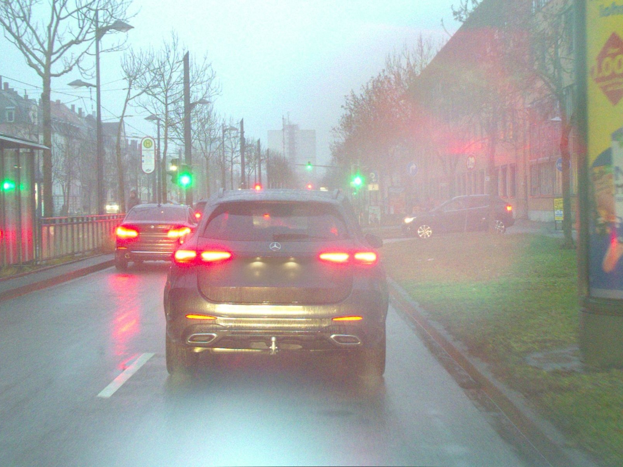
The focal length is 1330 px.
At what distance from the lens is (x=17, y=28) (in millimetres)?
30113

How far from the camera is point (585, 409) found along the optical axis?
28.4 feet

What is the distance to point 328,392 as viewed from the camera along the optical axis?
10269mm

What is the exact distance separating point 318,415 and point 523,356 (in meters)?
2.73

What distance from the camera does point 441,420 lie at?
33.1 ft

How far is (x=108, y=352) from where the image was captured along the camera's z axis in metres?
10.2

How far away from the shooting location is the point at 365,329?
1036 centimetres

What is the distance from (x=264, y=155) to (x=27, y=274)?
14703 mm

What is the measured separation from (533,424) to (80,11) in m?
22.1

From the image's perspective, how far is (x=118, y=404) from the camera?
33.1ft

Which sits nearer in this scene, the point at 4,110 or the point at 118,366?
the point at 118,366

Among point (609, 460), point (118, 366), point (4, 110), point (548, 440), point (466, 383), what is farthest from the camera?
point (4, 110)

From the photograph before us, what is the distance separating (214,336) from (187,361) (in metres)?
0.28

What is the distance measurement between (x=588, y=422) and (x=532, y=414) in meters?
0.95

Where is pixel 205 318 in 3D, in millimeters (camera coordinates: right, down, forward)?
(-816, 654, 10278)

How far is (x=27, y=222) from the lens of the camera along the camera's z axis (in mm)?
26733

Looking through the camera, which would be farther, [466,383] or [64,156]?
[64,156]

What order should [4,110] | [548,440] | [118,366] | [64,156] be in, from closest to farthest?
[548,440], [118,366], [64,156], [4,110]

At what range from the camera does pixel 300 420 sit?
400 inches

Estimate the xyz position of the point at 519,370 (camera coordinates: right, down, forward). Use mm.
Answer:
(1693, 1105, 10856)

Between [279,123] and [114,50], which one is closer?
[279,123]

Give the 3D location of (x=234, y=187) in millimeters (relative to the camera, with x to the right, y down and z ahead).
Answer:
(-590, -351, 10301)

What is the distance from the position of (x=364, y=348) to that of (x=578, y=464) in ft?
10.7
